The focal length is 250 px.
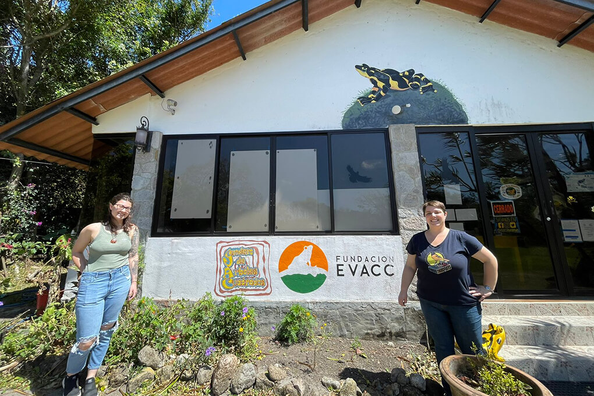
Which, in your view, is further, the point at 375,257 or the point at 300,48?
the point at 300,48

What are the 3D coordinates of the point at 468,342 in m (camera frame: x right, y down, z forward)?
(1.51, 1.27, 2.24)

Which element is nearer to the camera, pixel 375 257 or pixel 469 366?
pixel 469 366

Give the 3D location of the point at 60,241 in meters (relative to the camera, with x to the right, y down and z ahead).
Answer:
(-3.70, 0.69, 3.97)

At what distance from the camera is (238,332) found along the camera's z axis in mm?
2967

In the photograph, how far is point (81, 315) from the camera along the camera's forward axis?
91.3 inches

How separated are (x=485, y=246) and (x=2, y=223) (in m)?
11.9

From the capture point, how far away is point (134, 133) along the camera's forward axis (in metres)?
4.34

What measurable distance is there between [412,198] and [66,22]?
10.9 m

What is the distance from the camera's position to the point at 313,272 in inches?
145

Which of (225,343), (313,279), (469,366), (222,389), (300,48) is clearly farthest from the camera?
(300,48)

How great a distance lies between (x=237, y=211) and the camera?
13.1 ft

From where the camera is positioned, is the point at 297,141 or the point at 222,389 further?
the point at 297,141

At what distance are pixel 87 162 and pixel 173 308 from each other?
14.4ft

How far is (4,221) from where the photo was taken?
7355 millimetres

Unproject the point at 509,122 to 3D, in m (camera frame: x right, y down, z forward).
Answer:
(3.34, -1.19, 4.00)

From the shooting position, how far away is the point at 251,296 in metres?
3.68

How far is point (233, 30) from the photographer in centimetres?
364

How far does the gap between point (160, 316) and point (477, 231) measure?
456 centimetres

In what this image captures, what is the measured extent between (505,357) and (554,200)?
2627 millimetres

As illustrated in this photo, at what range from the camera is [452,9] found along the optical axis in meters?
4.42

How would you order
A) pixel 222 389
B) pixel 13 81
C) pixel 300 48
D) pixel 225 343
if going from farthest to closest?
pixel 13 81 → pixel 300 48 → pixel 225 343 → pixel 222 389

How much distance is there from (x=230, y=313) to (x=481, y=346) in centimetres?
248
